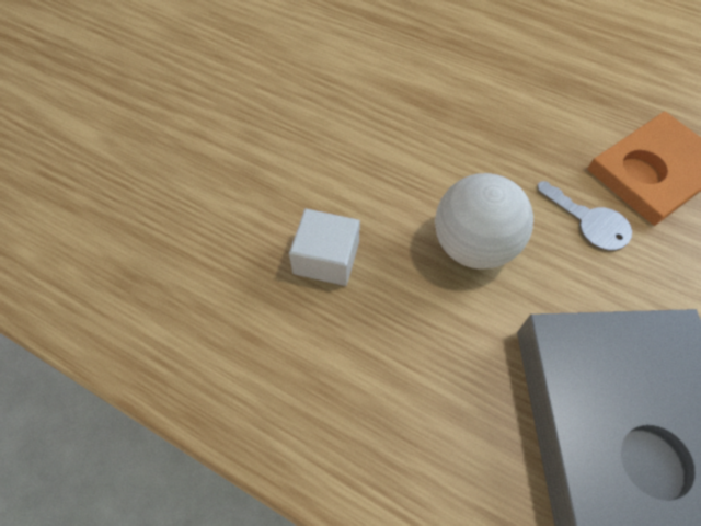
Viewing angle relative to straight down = 29°
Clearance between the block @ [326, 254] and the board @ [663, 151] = 13.8 cm
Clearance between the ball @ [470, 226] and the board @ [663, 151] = 6.4 cm
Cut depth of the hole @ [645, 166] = 0.7 cm
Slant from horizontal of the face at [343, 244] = 1°
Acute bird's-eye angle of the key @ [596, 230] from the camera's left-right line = 36°
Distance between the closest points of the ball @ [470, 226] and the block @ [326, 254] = 3.6 cm
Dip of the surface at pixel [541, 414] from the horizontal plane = 90°
